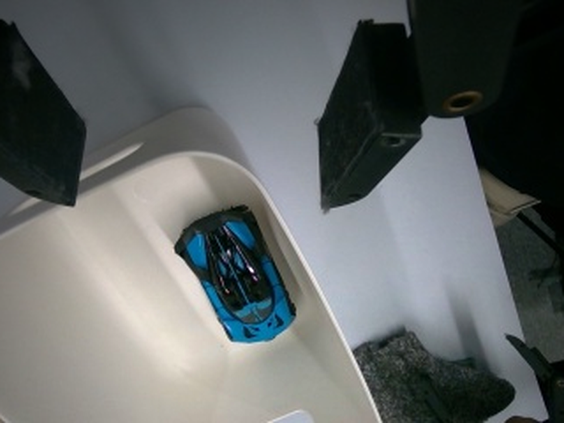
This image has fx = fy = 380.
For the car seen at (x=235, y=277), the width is sixty-three millimetres.
